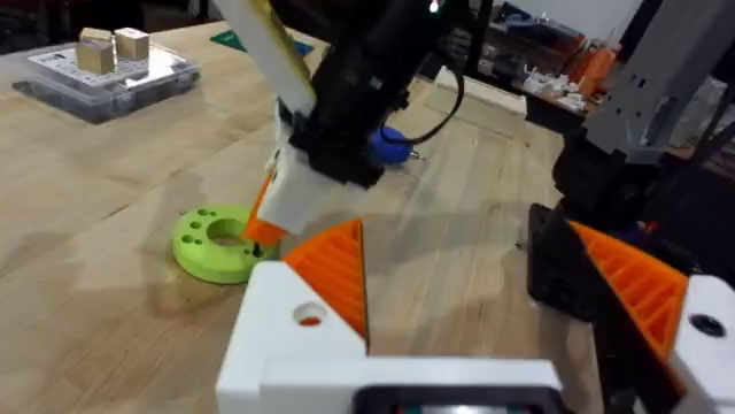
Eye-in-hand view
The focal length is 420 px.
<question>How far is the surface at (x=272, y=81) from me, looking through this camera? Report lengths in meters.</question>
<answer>0.248 meters</answer>
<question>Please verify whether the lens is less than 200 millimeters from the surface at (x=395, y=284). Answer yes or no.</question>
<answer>No</answer>
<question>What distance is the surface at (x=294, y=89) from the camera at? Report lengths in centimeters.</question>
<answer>25.0 centimeters</answer>
